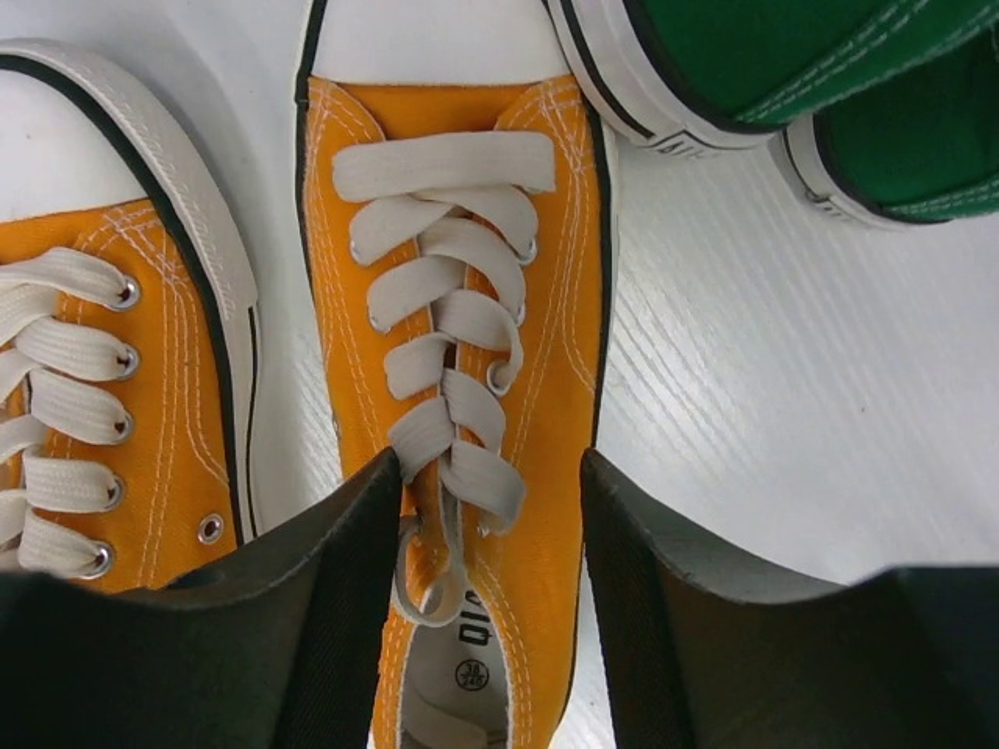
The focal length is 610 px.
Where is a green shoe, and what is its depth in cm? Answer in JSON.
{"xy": [698, 78], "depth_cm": 12.1}
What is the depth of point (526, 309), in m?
0.144
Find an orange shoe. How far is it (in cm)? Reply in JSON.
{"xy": [456, 167], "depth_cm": 13.4}
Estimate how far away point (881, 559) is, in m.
0.201
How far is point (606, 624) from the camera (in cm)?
11.1
